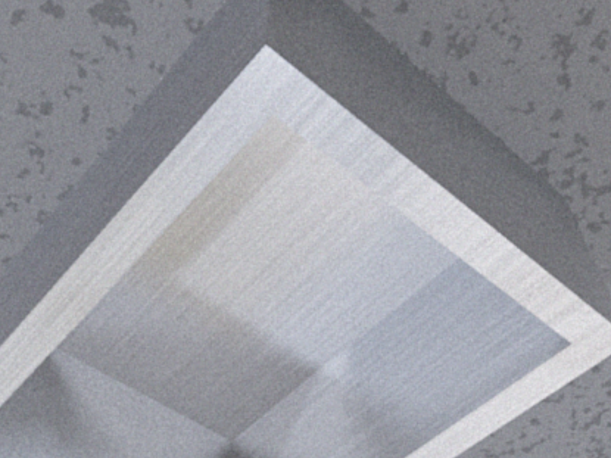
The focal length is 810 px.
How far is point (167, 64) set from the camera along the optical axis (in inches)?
6.53

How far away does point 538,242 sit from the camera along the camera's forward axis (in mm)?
145

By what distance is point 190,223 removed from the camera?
18.5 cm

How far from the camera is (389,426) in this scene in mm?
176

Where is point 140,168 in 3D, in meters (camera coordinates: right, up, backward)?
(-0.027, 0.010, -0.135)

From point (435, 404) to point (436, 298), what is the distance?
0.098ft

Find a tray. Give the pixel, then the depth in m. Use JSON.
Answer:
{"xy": [265, 304], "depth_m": 0.199}

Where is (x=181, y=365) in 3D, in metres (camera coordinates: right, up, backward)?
(-0.033, -0.036, -0.212)

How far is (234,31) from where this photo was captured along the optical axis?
0.444 feet

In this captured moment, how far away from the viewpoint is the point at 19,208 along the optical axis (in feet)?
0.611

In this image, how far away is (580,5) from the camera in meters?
0.159

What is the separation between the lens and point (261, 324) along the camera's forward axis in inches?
8.01
